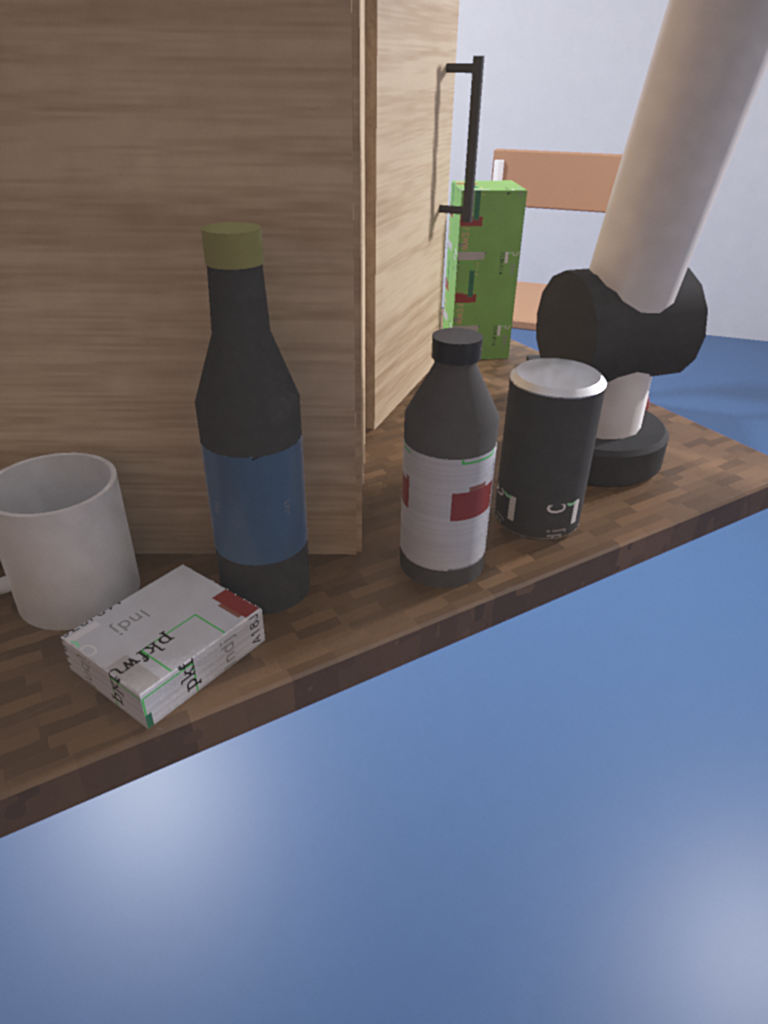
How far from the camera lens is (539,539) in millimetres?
527

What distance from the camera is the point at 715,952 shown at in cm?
100.8

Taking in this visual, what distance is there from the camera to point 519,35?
295.7 cm

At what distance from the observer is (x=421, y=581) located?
1.586 ft

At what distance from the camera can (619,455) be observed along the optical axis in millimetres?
579

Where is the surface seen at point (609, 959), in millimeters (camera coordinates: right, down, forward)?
(320, 636, 998)

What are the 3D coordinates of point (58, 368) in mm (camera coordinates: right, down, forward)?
(-201, -89, 434)

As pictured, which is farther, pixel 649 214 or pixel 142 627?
pixel 649 214

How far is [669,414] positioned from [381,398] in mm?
301

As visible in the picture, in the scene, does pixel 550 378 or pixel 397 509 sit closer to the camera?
pixel 550 378

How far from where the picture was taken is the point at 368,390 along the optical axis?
0.661 meters

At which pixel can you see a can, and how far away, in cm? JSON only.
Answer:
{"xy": [547, 447], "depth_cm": 48.5}

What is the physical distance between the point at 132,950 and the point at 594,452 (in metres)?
0.955

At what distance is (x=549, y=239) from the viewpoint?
131.06 inches

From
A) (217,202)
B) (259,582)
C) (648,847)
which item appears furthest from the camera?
(648,847)

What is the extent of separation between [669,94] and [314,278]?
0.257m

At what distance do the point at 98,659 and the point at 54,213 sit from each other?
246mm

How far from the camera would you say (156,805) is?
47.02 inches
